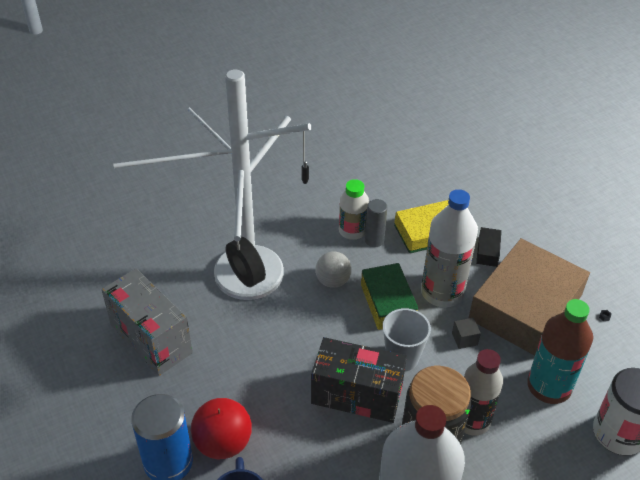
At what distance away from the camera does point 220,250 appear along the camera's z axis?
1440 mm

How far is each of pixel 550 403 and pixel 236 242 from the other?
51.2cm

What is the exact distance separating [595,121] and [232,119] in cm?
84.3

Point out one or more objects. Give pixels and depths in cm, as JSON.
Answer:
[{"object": "bottle", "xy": [561, 354], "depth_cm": 116.1}, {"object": "block", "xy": [466, 333], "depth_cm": 129.0}]

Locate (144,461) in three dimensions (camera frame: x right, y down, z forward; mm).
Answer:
(-227, 287, 1122)

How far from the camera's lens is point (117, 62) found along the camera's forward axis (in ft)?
5.901

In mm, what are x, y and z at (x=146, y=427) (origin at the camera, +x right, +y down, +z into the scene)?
(-214, 232, 1071)

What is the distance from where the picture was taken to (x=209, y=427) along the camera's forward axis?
113.1 cm

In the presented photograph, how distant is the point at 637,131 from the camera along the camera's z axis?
166.7cm

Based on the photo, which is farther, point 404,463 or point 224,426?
point 224,426

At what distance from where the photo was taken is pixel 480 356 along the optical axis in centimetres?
111.9

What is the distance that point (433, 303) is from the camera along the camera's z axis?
1.364 m

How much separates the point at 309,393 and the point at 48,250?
0.515 m

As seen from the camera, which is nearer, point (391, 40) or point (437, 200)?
point (437, 200)

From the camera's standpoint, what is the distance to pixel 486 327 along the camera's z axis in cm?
133.1

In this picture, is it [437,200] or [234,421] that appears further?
[437,200]

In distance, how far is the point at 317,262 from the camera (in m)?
1.369

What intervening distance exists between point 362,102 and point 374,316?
0.547 metres
